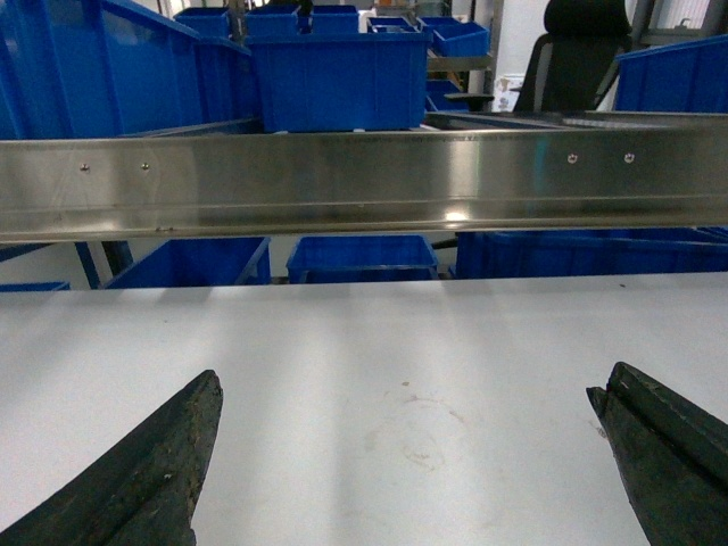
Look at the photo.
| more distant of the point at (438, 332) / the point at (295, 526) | the point at (438, 332) |
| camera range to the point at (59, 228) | 458 mm |
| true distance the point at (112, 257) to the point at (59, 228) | 859 mm |
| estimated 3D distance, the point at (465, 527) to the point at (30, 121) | 519 mm |
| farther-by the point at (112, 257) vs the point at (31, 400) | 833 mm |
